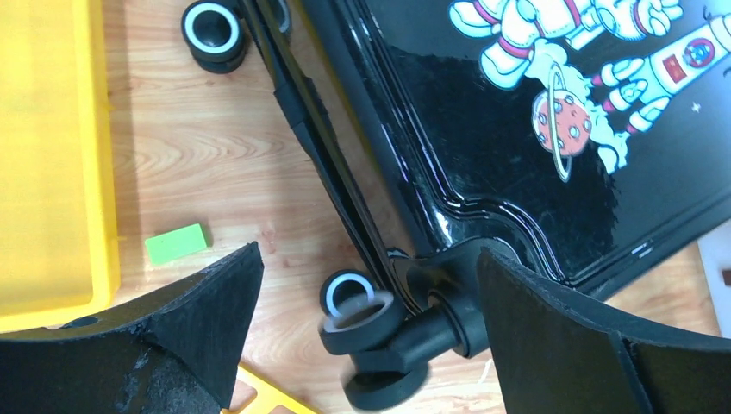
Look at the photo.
Input: Which edge of the black twin caster wheel located at (214,34), left or right as the camera sees it, should a person grab to hold it at the end farthest from the gripper?
Output: left
Input: Sideways bump of the small green block located at (178,243) with the gripper: leading edge is left or right, camera view?
Output: left
